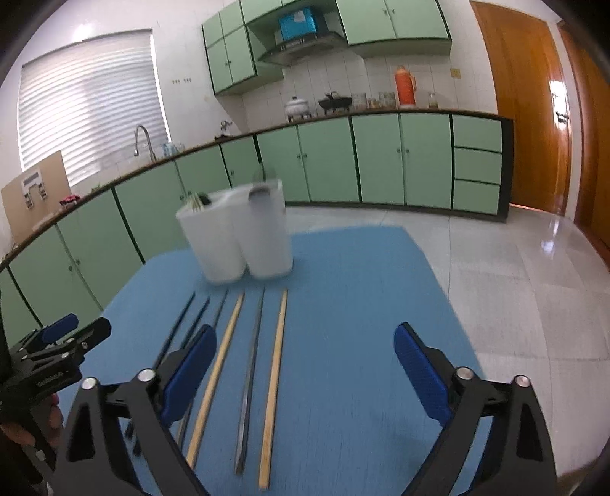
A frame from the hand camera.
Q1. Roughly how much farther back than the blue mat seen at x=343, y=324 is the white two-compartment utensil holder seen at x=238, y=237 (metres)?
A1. about 0.068 m

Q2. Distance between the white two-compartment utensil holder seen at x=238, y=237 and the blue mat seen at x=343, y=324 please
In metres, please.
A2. about 0.176 m

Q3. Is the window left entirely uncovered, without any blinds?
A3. No

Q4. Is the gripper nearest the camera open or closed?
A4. The gripper is open.

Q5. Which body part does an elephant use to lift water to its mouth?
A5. Its trunk

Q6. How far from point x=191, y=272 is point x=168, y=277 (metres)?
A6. about 0.056 m

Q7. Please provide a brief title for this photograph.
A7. Robot Gripper in a Kitchen

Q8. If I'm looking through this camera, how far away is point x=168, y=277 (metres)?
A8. about 0.398 m

